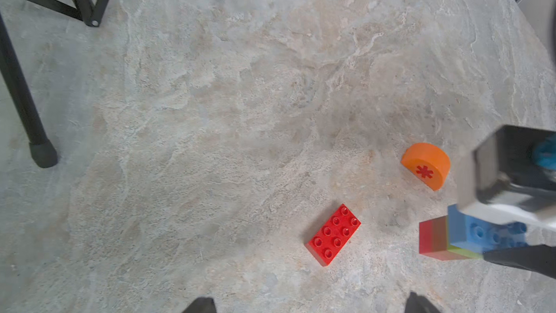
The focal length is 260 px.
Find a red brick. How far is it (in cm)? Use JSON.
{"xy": [333, 235], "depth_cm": 29.6}
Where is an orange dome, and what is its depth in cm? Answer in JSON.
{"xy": [425, 166], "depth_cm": 36.1}
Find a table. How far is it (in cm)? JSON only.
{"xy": [231, 110], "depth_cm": 34.2}
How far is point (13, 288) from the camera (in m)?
0.225
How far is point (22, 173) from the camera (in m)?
0.259
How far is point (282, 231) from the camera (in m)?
0.301
